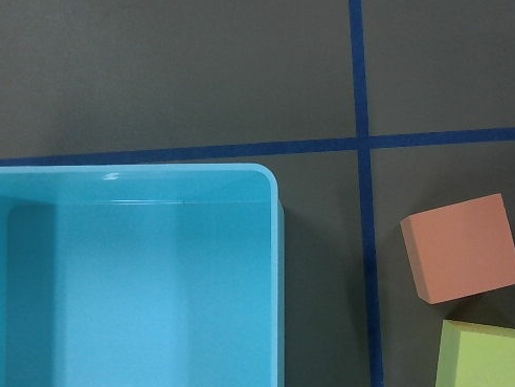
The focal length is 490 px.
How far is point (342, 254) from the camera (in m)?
0.384
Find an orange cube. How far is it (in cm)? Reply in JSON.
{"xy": [460, 245], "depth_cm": 32.5}
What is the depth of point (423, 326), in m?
0.379
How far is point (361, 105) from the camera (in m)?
0.389
